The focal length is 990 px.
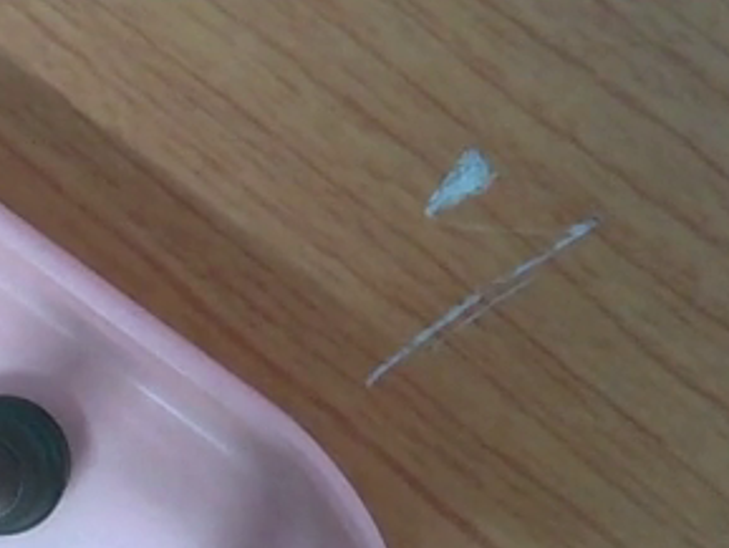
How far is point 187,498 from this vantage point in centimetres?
10.9

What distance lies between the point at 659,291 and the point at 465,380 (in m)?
0.02

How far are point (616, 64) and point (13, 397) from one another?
0.07 m

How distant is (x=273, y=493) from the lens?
0.11m

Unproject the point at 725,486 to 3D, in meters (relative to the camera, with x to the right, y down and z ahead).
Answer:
(0.038, 0.023, 0.111)

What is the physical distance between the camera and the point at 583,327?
0.361 feet

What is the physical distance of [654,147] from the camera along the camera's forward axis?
108mm

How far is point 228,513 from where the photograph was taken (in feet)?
0.36

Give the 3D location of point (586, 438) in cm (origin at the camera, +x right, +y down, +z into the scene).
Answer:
(2.4, 1.8, 11.1)

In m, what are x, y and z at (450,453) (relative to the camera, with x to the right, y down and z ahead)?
(0.009, 0.020, 0.111)

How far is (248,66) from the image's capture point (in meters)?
0.11

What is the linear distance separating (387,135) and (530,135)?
15 millimetres

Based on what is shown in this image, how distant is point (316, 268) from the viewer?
110mm

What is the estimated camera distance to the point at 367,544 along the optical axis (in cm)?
9.9

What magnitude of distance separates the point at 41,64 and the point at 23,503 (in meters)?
0.05

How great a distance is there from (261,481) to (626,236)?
47mm

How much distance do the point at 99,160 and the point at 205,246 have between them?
1.5 centimetres

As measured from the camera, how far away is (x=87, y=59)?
10.8 centimetres
